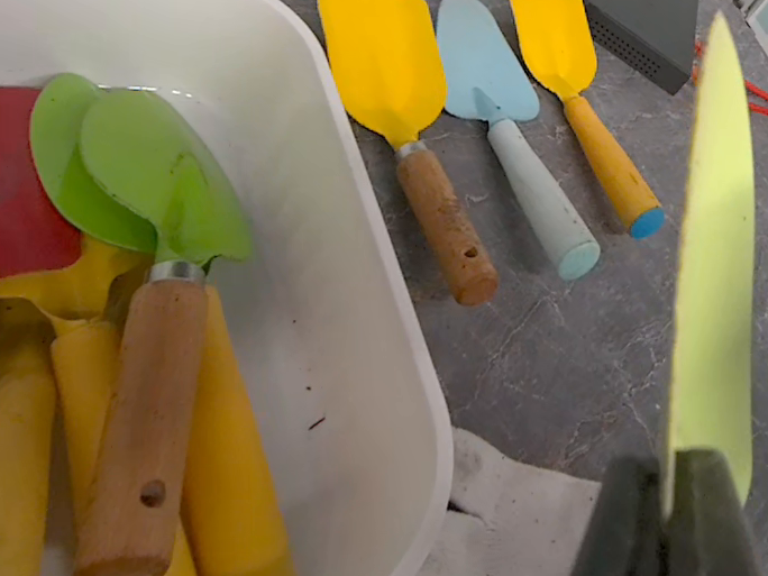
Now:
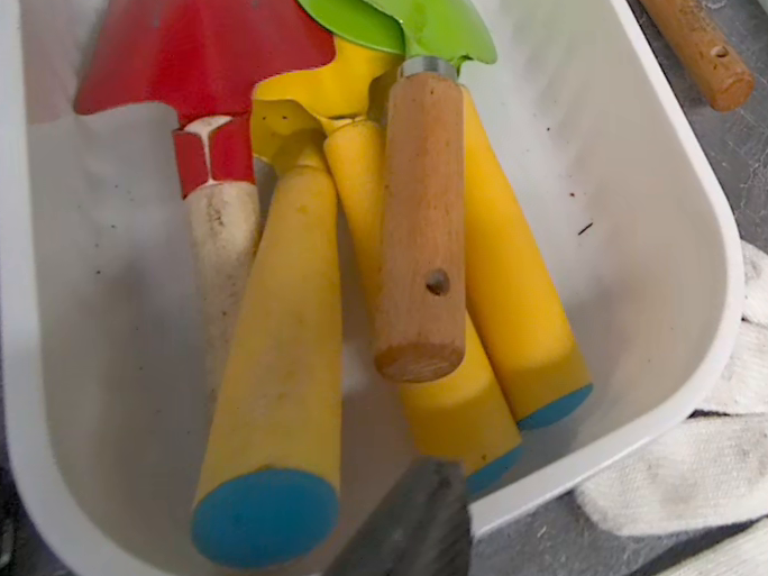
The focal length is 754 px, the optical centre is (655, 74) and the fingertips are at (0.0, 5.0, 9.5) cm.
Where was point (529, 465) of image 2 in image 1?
out of view
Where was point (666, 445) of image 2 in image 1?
out of view
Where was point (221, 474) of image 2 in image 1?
out of view
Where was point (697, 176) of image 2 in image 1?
[421, 380]
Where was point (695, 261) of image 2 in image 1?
[410, 462]
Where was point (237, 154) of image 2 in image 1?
out of view
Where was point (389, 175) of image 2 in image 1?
[119, 383]
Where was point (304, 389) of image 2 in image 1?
out of view
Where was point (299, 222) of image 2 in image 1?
[10, 431]
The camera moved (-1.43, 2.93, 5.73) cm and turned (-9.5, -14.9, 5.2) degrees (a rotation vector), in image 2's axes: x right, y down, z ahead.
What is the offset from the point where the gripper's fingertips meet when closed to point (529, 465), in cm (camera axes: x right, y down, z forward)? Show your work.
Match in image 1: out of view, so can't triangulate
Depth ≈ 20.3 cm
Right of the camera ≈ -3.4 cm
Down from the camera ≈ 9.9 cm
Offset = (right, down, depth) − fingertips = (-3.4, 9.9, 20.3) − (0.0, 5.0, 9.5) = (-3.4, 4.9, 10.8) cm
Would closing now pinch that exact spot? no
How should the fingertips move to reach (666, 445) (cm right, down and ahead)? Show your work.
Match in image 1: out of view, so can't triangulate
Depth ≈ 23.2 cm
Right of the camera ≈ 0.3 cm
Down from the camera ≈ 10.7 cm
Offset = (right, down, depth) − fingertips = (0.3, 10.7, 23.2) − (0.0, 5.0, 9.5) = (0.3, 5.7, 13.7) cm
Would closing now pinch that exact spot? no
